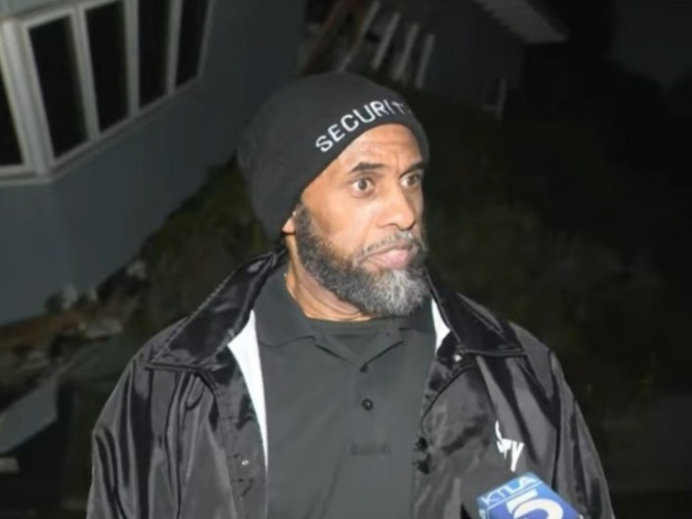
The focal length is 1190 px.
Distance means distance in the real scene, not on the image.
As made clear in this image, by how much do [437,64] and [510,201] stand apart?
0.33 m

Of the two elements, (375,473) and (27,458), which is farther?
(27,458)

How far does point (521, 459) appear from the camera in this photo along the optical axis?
5.31 feet

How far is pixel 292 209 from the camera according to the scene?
5.43ft

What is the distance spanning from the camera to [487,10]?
248 cm

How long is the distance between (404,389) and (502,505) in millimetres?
323

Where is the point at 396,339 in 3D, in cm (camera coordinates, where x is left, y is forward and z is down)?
(-7, 169, 11)

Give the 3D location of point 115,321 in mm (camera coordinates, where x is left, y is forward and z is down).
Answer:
(486, 2526, 131)

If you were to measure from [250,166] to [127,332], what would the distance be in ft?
3.07

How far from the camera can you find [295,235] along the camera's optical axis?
171 centimetres

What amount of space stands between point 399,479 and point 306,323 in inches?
10.3

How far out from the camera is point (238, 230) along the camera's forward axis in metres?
2.52

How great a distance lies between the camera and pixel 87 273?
250 cm

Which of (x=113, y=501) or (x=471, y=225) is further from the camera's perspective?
(x=471, y=225)

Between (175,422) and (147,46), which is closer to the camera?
(175,422)

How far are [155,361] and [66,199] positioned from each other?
3.04 ft

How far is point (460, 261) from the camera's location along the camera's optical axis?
2520 mm

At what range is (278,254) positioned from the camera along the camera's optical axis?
1832 millimetres

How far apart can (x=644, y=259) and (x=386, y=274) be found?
108 cm

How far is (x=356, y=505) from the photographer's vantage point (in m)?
1.60

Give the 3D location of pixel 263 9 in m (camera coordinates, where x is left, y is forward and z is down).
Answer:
(0.17, 2.50, -0.53)
